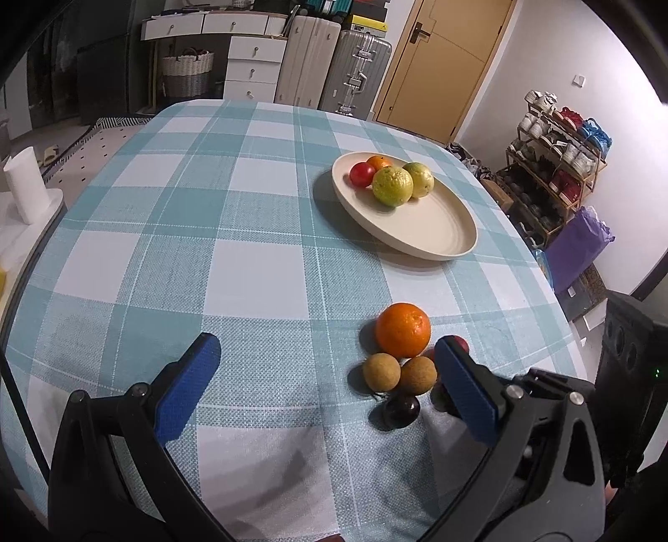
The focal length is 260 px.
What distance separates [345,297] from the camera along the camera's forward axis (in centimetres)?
20.4

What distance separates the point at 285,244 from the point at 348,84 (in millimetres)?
1594

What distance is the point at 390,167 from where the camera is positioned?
0.897 ft

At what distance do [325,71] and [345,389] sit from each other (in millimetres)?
1703

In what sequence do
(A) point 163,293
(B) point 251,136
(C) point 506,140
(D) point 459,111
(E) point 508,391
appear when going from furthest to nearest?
(D) point 459,111 → (C) point 506,140 → (B) point 251,136 → (A) point 163,293 → (E) point 508,391

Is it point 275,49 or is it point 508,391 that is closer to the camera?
point 508,391

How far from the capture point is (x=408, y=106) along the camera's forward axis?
1.960 m

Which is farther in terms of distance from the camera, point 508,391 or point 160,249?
point 160,249

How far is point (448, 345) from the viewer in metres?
0.097

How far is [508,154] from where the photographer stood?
1.421m

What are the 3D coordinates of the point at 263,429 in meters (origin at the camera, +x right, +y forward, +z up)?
(-0.038, 0.125, -0.100)

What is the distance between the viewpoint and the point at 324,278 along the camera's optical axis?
8.35 inches

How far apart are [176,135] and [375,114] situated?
214.9cm

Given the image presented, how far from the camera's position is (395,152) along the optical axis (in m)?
0.448

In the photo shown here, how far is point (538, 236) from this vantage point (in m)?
1.244

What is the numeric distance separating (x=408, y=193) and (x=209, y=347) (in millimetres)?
250

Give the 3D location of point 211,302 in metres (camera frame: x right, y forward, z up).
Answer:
(-0.083, 0.170, -0.030)
